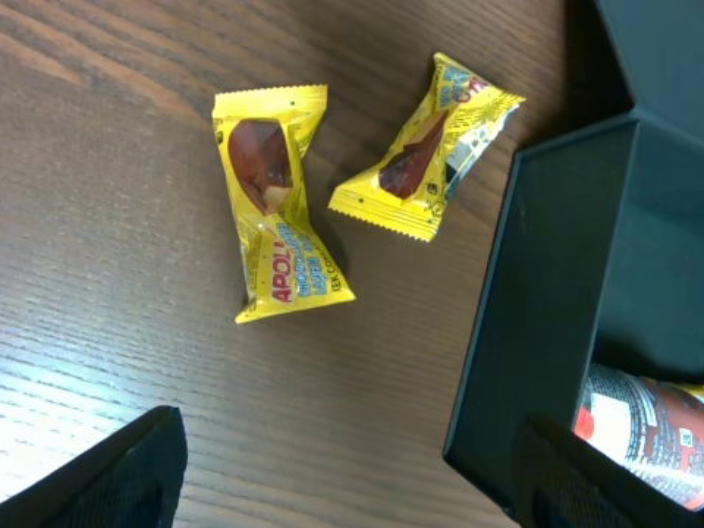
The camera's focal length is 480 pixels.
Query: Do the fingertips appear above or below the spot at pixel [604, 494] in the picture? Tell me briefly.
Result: The fingertips appear above the spot at pixel [604, 494] in the picture.
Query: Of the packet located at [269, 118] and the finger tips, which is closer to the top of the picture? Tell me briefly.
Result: The packet located at [269, 118] is nearer the top of the picture than the finger tips.
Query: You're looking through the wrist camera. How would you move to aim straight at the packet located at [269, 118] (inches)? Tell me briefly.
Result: 1.3 inches left and 1.5 inches up, roughly.
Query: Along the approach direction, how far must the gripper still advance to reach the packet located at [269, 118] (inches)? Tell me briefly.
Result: The packet located at [269, 118] is 6.0 inches ahead.
